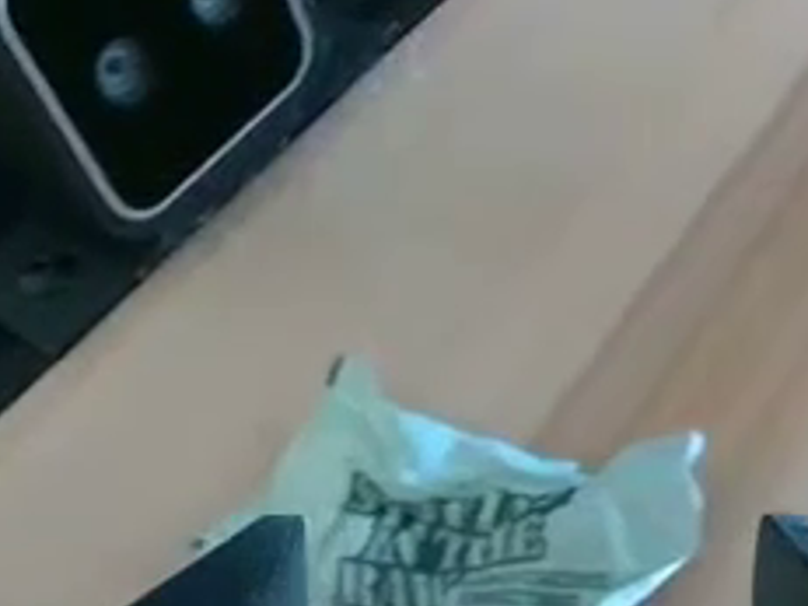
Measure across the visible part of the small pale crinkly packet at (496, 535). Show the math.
Physical size ≈ 4.9 cm
Endpoints: (272, 487), (672, 573)
Size in the image = √((672 − 272)² + (573 − 487)²) = 409 px
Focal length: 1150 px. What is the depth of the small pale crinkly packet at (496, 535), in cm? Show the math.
Depth = focal length × physical size / size in the image = 1150 × 4.9 / 409 = 13.8 cm
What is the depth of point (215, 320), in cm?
16.7
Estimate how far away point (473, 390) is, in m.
0.153
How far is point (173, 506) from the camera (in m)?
0.150
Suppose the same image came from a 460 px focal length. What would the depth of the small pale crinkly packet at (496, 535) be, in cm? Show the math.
Depth = focal length × physical size / size in the image = 460 × 4.9 / 409 = 5.5 cm
